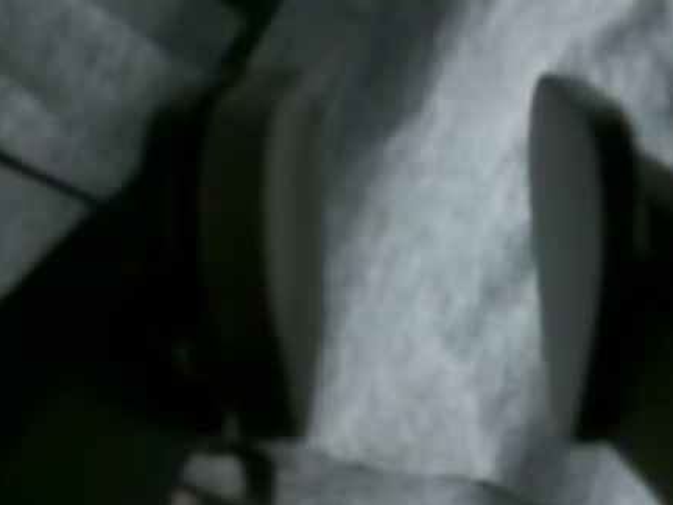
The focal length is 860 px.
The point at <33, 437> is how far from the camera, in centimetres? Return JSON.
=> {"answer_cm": 6.5}
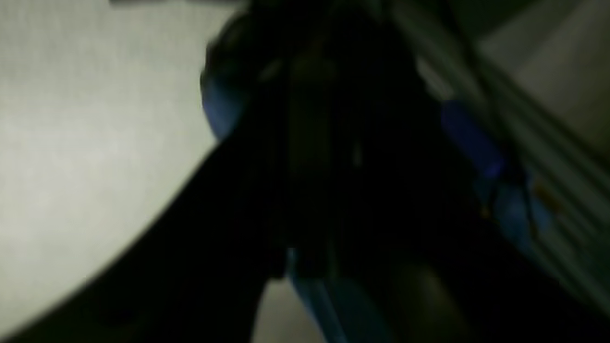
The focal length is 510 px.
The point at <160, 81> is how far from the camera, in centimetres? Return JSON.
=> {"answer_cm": 99.9}
